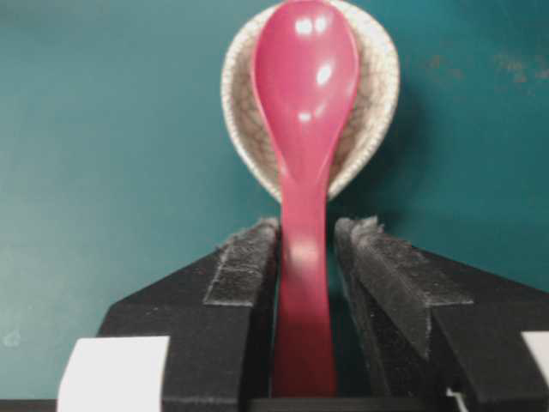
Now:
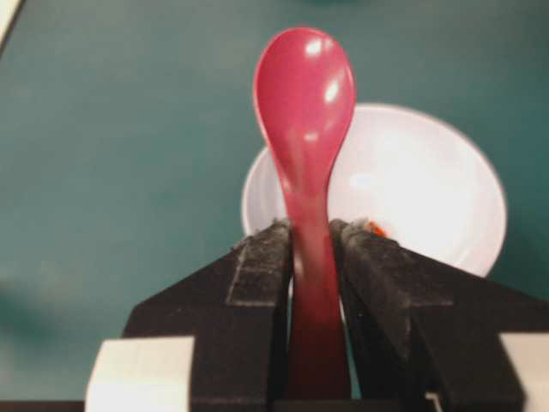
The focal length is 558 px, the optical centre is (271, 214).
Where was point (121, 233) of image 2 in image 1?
out of view
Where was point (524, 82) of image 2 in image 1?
out of view
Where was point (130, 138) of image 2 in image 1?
out of view
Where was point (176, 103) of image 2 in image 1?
out of view
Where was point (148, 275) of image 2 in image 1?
out of view
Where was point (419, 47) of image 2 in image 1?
out of view
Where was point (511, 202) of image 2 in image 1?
out of view
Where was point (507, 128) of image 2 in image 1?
out of view
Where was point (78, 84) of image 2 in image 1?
out of view
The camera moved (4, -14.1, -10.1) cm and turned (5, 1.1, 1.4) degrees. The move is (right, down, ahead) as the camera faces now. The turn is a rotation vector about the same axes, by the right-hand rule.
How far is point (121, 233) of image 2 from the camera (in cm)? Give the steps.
Match in image 1: out of view, so can't triangulate
Estimated depth: about 40.3 cm
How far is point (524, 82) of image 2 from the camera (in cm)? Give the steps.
Match in image 1: out of view, so can't triangulate
Estimated depth: about 46.3 cm
